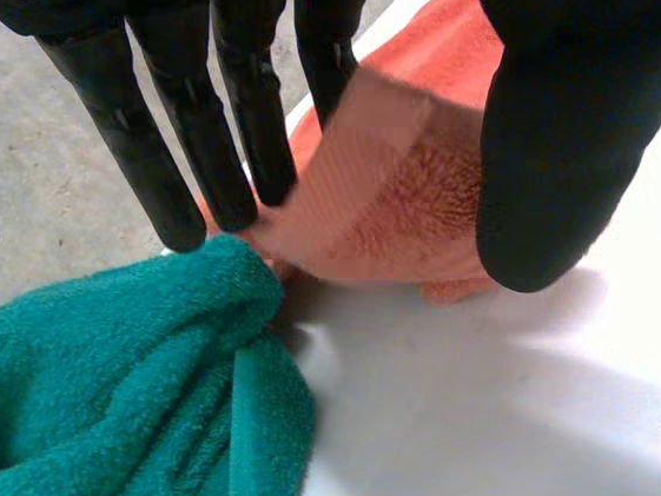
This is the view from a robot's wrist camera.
Q1. Which sits further from the lens, the spot at 35,170 or the spot at 186,169?
A1. the spot at 186,169

Q2. Camera distance of the spot at 130,207? A rough figure will do.
A2. about 0.61 m

Q3. Checking: how far is the spot at 110,231 from my camera right now? A rough figure will do.
A3. about 0.60 m

Q4. Let me check the distance from the spot at 63,260 to the spot at 35,170. A rough figure will do.
A4. about 0.11 m

